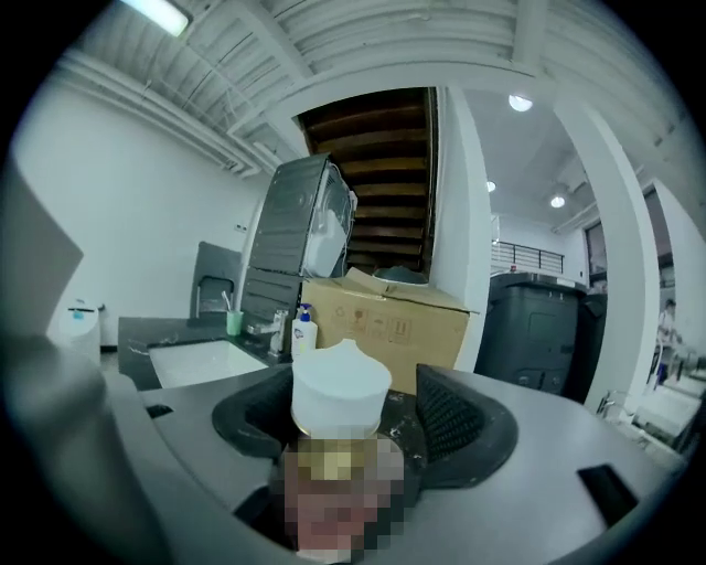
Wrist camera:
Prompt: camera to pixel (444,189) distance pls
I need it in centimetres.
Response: 142.8 cm

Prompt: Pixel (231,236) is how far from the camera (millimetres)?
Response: 2095 mm

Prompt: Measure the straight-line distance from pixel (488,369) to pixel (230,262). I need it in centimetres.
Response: 283.1 cm

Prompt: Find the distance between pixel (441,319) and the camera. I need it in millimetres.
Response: 384 mm

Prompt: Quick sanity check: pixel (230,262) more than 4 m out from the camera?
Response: no

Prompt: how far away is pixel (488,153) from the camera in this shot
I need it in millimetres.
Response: 2614 mm

